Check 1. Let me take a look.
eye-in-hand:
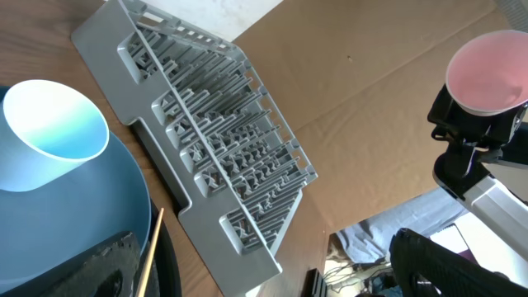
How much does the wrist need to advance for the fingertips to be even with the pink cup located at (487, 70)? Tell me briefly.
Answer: About 188 mm.
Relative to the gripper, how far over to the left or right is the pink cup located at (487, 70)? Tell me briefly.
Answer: Looks like 210 mm right.
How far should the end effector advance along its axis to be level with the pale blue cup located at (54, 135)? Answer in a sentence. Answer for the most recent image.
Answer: That'd be 166 mm.
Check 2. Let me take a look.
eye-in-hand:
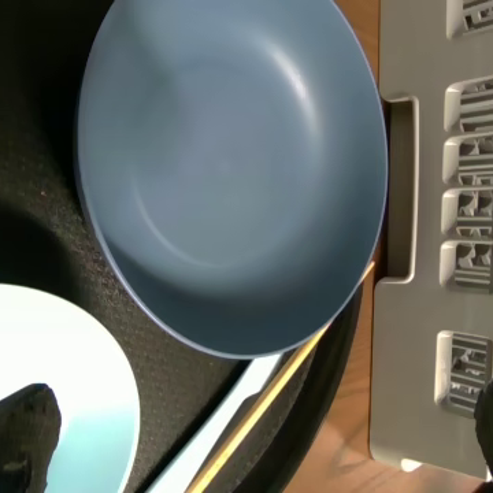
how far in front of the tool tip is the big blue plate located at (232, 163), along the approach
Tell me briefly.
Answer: 189 mm ahead.
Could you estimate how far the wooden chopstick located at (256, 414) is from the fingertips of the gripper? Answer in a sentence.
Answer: I estimate 194 mm.
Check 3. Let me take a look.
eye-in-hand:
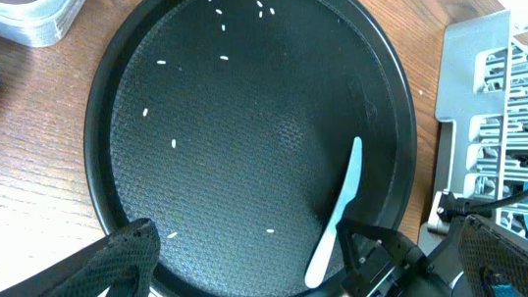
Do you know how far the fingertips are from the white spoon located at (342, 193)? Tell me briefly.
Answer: About 283 mm from the white spoon located at (342, 193).
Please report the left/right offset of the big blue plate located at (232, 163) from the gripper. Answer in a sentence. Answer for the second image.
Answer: It's 22 mm left.
